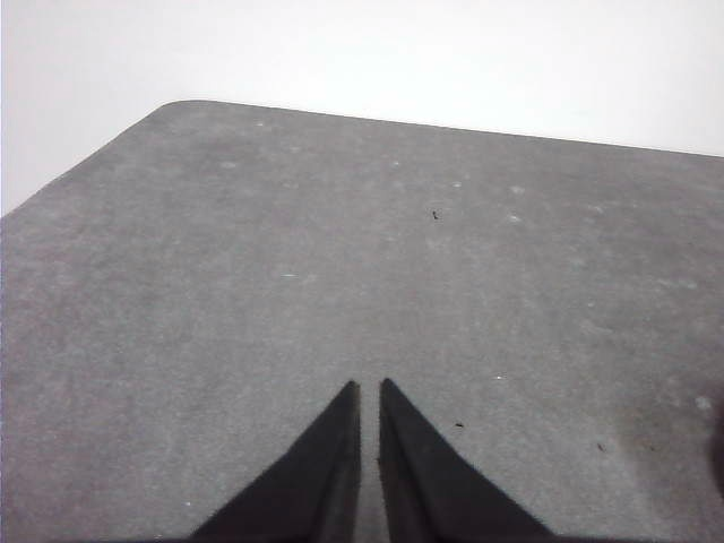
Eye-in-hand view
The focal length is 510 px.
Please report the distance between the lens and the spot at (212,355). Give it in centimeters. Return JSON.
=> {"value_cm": 29.4}
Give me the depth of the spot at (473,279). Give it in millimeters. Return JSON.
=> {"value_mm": 391}
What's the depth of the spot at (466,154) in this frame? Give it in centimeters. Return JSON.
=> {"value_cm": 62.4}
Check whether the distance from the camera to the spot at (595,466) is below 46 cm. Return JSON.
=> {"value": true}
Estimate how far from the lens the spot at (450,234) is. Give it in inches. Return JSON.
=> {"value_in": 17.6}
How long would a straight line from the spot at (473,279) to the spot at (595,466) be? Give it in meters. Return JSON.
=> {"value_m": 0.166}
